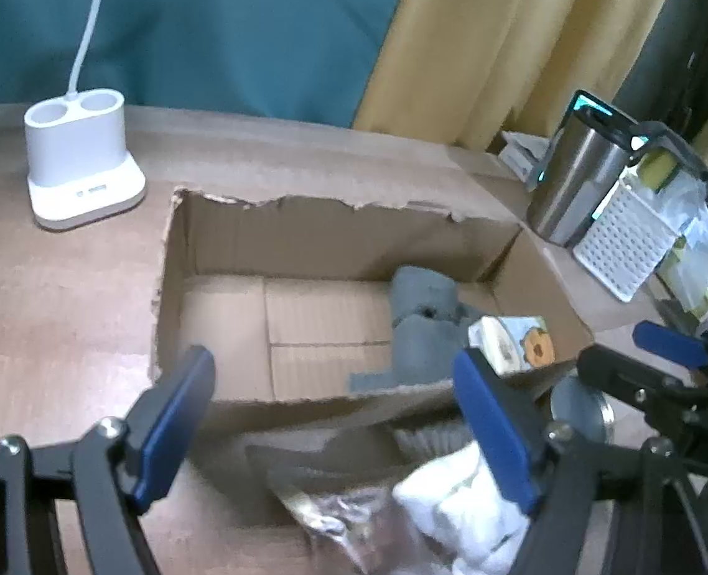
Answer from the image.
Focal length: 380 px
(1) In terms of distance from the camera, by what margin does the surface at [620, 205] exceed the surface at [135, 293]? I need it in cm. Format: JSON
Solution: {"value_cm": 12.5}
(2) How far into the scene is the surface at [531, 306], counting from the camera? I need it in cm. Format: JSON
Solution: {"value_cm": 27.2}
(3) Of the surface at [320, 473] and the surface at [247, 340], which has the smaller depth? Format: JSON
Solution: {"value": "surface at [320, 473]"}
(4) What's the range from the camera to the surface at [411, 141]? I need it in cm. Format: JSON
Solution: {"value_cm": 50.7}
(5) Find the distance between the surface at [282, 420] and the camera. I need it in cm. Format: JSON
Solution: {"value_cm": 16.5}
